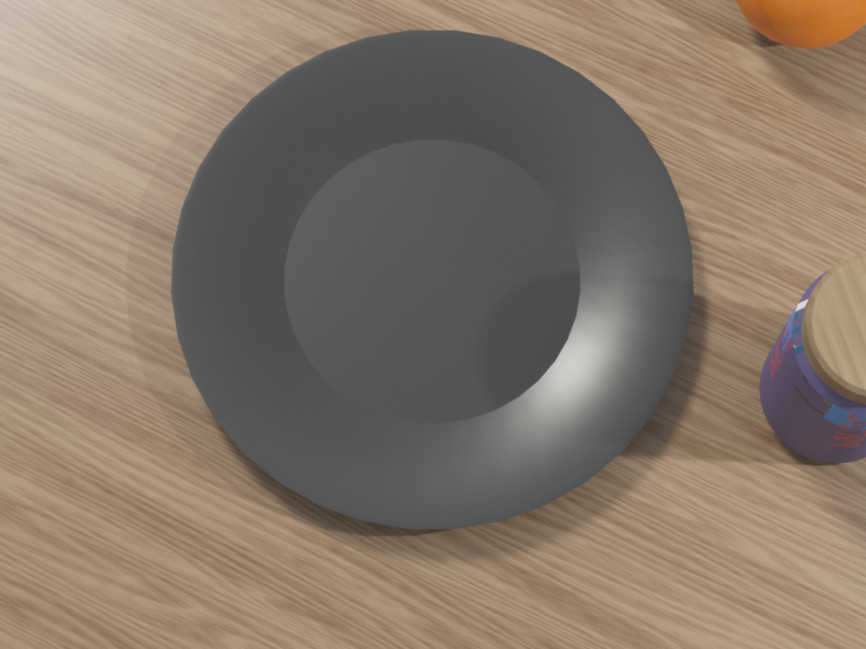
The plate @ x=432, y=279 — depth? I need it in cm.
The plate @ x=432, y=279 appears at a camera distance of 97.5 cm.
Pixel x=123, y=610 — depth? I need it in cm.
Pixel x=123, y=610 appears at a camera distance of 93.9 cm.
Pixel x=772, y=299 — depth? I need it in cm.
Pixel x=772, y=299 appears at a camera distance of 97.6 cm.
Pixel x=470, y=495 — depth? I need it in cm.
Pixel x=470, y=495 appears at a camera distance of 93.9 cm.
Pixel x=280, y=363 — depth? I need it in cm.
Pixel x=280, y=363 appears at a camera distance of 96.0 cm.
Pixel x=390, y=140 — depth? I need it in cm.
Pixel x=390, y=140 appears at a camera distance of 99.1 cm.
What's the depth of pixel x=397, y=484 in this frame? I need it in cm.
The picture puts pixel x=397, y=484 at a depth of 94.1 cm.
how far between the plate @ x=432, y=279 and pixel x=772, y=299
I need it in cm.
The estimated distance from pixel x=772, y=299 to the plate @ x=432, y=279 is 15.2 cm.
